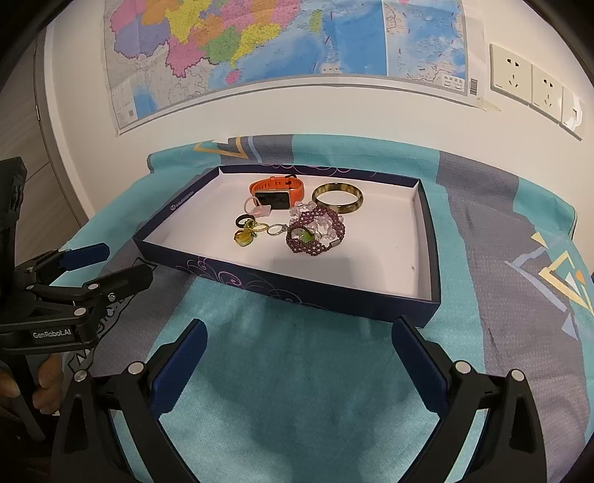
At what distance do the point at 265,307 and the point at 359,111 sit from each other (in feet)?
1.09

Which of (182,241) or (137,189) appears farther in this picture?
(137,189)

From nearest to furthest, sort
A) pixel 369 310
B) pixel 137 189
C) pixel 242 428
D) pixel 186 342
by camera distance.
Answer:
pixel 186 342, pixel 242 428, pixel 369 310, pixel 137 189

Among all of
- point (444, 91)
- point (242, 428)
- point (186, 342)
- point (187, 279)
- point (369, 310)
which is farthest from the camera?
point (444, 91)

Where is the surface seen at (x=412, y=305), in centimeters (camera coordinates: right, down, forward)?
(7.2, 3.1, 12.8)

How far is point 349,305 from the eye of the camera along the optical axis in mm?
148

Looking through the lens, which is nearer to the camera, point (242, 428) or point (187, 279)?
point (242, 428)

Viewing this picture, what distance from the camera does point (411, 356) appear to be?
85mm

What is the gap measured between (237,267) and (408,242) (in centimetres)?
16.0

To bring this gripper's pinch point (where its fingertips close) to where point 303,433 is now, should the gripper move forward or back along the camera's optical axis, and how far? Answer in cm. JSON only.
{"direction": "back", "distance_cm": 2.7}

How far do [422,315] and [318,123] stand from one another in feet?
1.14

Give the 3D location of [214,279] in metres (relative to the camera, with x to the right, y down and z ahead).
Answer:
(-0.074, 0.020, 0.190)

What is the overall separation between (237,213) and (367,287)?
0.18 m

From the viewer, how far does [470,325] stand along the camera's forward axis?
0.13 meters

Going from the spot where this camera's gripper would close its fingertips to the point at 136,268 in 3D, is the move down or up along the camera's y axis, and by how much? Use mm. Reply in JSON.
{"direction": "up", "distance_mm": 29}

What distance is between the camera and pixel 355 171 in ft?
0.87

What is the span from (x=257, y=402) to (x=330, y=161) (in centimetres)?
36.0

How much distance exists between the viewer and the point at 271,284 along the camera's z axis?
162 mm

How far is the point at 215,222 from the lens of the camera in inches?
10.18

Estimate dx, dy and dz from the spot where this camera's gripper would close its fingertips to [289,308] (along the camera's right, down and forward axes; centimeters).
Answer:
(-0.8, 0.2, 3.8)

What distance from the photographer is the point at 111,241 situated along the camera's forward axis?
26.6cm

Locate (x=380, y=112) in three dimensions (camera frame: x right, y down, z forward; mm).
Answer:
(132, -233, 294)

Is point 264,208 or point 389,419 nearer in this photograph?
point 389,419

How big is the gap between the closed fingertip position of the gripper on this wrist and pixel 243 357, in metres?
0.05

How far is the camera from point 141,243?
202mm

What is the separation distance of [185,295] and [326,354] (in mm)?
132

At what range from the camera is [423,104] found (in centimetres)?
25.6
